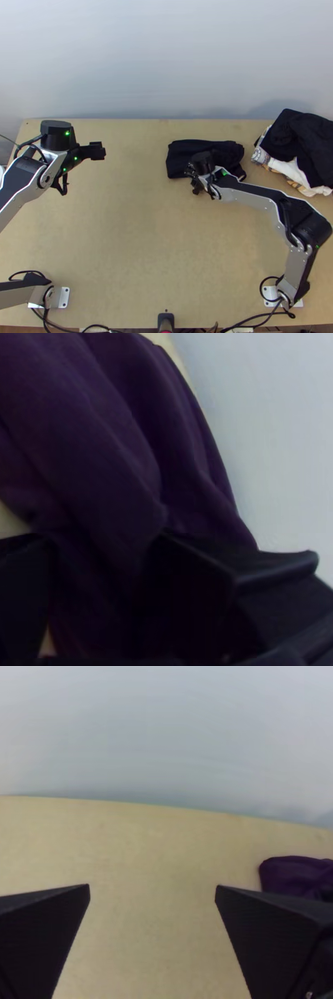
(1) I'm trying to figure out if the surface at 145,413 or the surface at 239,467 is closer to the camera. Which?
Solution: the surface at 145,413
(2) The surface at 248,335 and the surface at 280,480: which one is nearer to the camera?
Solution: the surface at 248,335
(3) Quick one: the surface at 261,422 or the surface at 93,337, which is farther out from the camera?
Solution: the surface at 261,422
